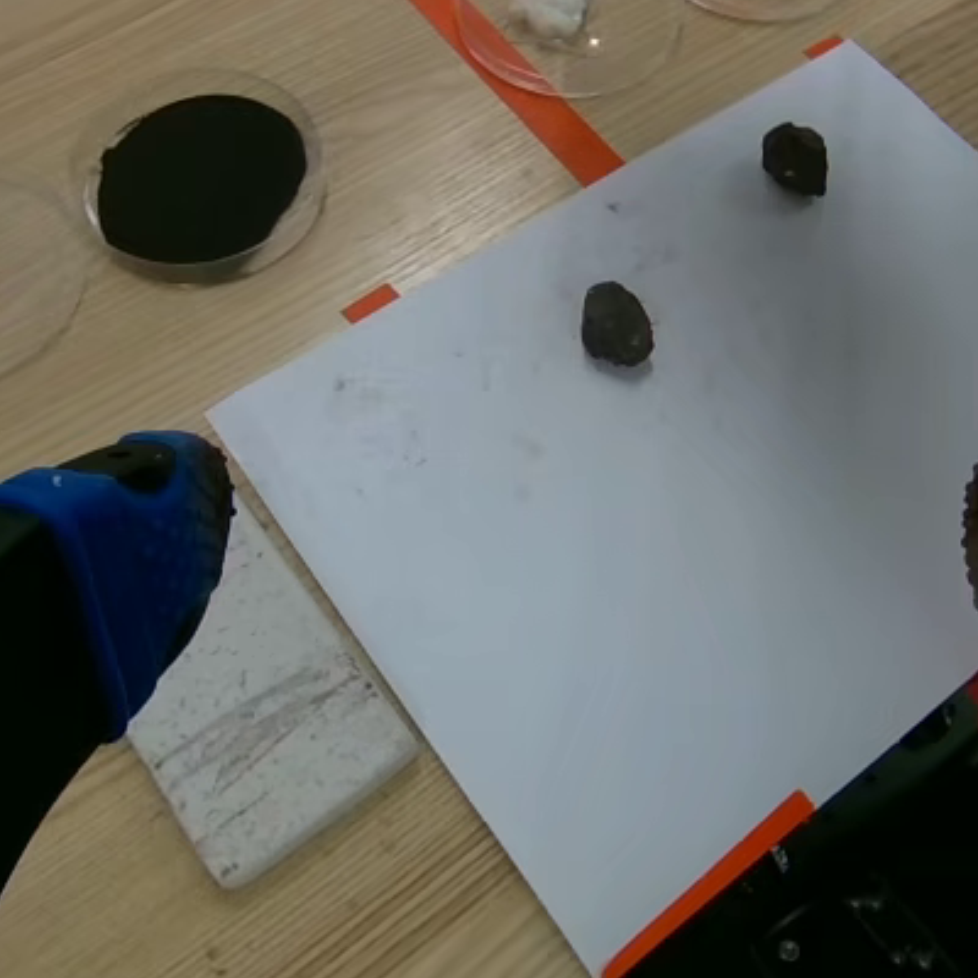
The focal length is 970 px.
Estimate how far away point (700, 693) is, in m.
0.287
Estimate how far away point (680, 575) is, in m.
0.302
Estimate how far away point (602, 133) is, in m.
0.372
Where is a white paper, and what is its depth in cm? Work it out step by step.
Location: (705, 519)
Edge pixels: (582, 194), (938, 703)
Apparent size = √((938 − 582)² + (703 − 194)²) = 621 px
Real size ≈ 21.4 cm
Depth = focal length × real size / apparent size = 970 × 21.4 / 621 = 33.4 cm
